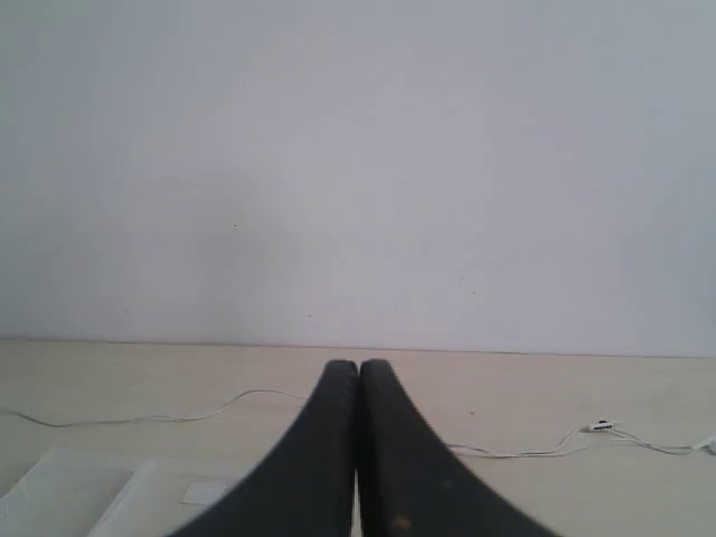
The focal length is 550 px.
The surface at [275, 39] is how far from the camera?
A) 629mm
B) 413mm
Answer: A) 629mm
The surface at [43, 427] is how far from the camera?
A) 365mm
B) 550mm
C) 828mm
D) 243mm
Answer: B) 550mm
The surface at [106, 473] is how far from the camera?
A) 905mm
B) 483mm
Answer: B) 483mm
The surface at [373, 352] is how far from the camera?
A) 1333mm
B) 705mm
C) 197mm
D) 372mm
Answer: B) 705mm
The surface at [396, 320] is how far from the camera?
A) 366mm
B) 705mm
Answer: B) 705mm
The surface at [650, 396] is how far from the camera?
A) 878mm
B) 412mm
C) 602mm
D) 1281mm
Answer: C) 602mm
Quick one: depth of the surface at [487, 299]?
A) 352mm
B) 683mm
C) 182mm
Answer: B) 683mm
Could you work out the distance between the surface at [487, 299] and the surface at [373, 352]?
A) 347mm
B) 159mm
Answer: B) 159mm
